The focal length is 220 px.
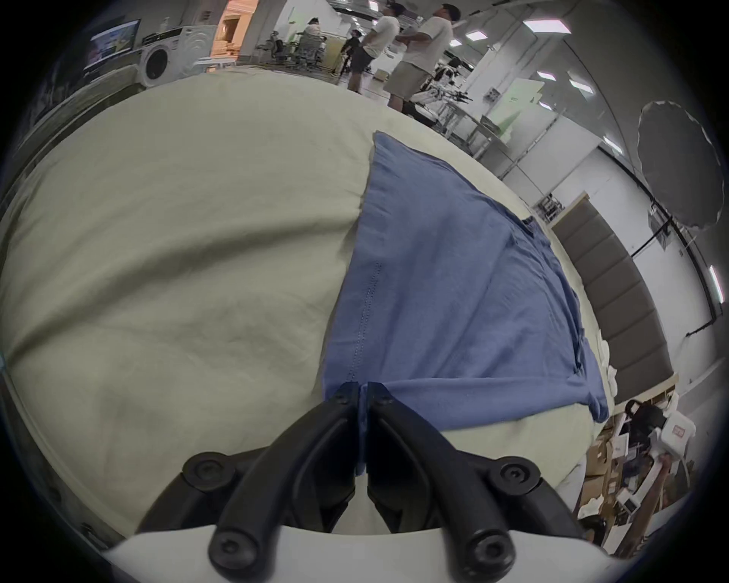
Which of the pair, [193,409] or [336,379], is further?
[336,379]

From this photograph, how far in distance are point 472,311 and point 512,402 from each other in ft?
0.305

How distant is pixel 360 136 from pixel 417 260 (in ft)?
0.848

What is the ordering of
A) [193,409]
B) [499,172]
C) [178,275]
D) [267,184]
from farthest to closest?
[499,172] → [267,184] → [178,275] → [193,409]

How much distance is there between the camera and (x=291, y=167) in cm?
17.8

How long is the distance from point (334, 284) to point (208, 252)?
0.083 metres

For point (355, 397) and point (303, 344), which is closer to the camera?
point (355, 397)

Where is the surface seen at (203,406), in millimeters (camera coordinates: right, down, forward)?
(-73, 52, 71)

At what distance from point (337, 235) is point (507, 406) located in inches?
7.97

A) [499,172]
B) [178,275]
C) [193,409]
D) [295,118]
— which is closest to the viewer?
[193,409]

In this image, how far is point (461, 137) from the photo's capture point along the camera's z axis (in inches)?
147.24

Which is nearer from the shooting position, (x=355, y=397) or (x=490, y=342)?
(x=355, y=397)

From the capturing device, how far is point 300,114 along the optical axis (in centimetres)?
26.7

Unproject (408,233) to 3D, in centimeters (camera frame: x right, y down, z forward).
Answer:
(4.1, -5.5, 19.3)

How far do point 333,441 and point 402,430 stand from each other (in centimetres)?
2.6

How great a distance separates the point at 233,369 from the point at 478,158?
190.52 inches

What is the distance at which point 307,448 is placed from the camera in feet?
0.184

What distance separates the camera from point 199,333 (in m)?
0.086

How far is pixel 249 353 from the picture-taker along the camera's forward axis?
0.094m

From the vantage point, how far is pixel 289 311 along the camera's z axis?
11.4 cm

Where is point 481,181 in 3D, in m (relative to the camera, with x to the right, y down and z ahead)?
(0.339, -0.322, 0.516)

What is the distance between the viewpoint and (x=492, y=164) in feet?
9.770

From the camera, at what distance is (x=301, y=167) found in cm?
18.4
